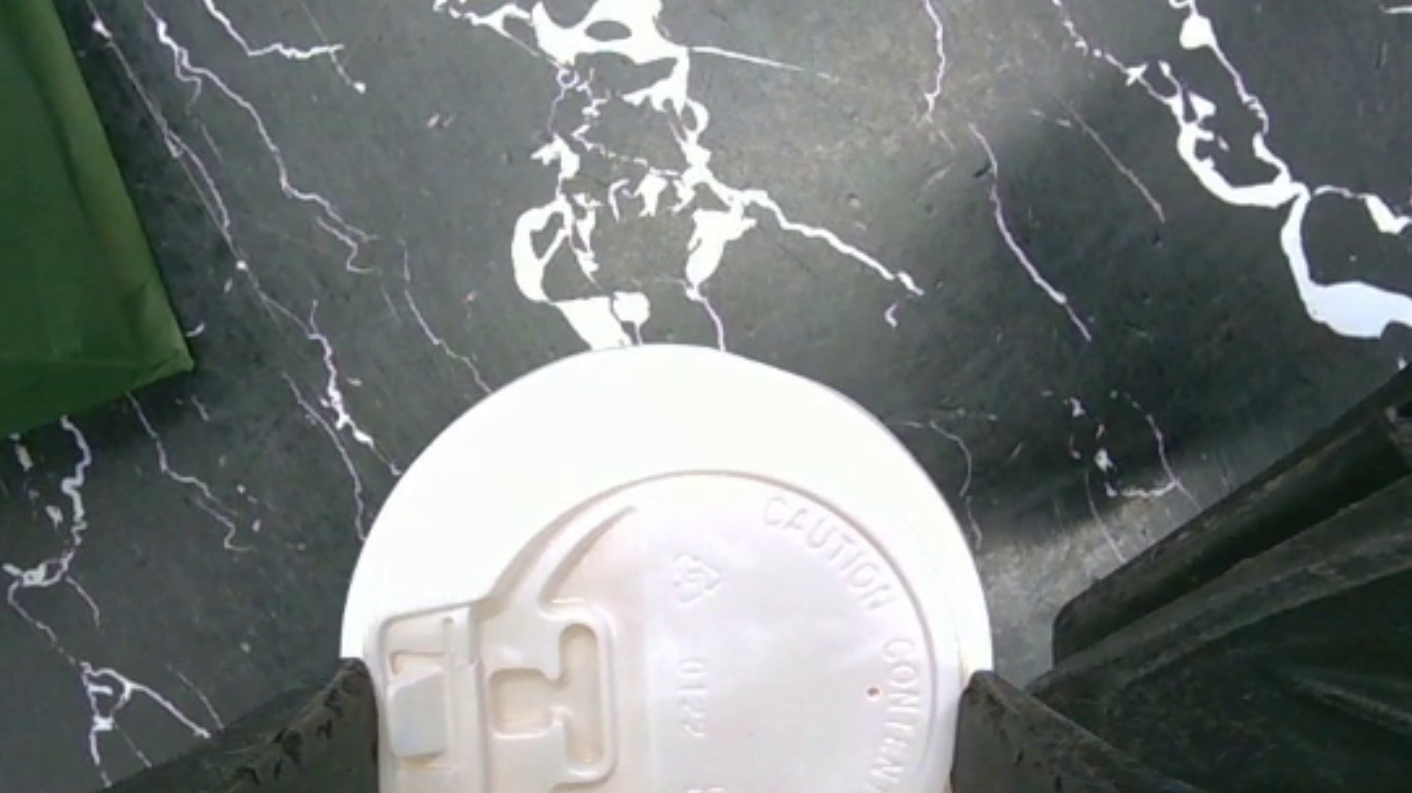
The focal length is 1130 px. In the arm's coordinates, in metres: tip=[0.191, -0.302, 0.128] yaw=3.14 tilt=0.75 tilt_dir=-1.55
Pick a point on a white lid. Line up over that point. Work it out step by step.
White lid: pixel (669, 622)
Going straight down, the gripper lands at: (666, 695)
Offset right in the image ≈ 0.000 m
Offset up in the image ≈ 0.010 m
Image right, in the arm's axes = (cos(yaw), sin(yaw)) = (cos(3.14), sin(3.14)) = (-1.000, 0.002)
Image up, in the arm's axes = (-sin(yaw), cos(yaw)) = (-0.002, -1.000)
Move = offset right × image right + offset up × image up = 0.000 × (-1.000, 0.002) + 0.010 × (-0.002, -1.000) = (0.000, -0.010) m
Target = tip + move = (0.191, -0.302) + (0.000, -0.010) = (0.191, -0.312) m
Distance to move = √(0.000² + (-0.010)²) = 0.010 m
Lined up to begin with (within 0.02 m)? 0.010 < 0.02, so yes
